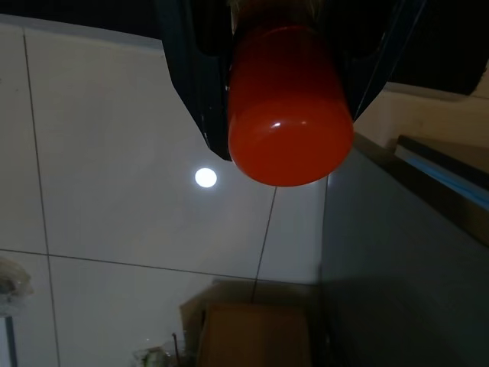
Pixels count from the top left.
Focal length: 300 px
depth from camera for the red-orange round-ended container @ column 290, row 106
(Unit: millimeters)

60 millimeters.

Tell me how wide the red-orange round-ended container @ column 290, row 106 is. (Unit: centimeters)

2.5 centimeters.

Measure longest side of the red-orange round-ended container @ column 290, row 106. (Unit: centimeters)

3.7 centimeters.

